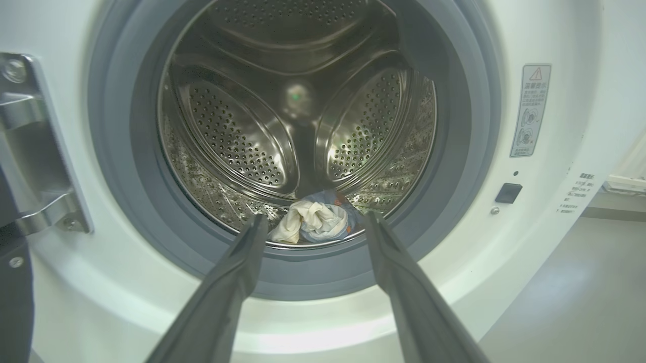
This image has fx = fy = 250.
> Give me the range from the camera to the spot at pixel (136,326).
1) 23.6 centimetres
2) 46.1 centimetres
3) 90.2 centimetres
1
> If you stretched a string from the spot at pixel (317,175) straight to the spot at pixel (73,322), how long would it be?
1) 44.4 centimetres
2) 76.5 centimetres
1
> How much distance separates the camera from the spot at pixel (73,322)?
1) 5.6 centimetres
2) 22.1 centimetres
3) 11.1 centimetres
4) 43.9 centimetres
2
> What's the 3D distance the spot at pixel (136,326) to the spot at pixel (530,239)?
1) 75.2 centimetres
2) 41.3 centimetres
2
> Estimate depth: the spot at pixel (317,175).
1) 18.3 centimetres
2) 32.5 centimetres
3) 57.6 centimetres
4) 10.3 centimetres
3
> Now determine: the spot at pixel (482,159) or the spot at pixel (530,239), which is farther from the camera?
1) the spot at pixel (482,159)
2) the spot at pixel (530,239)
2
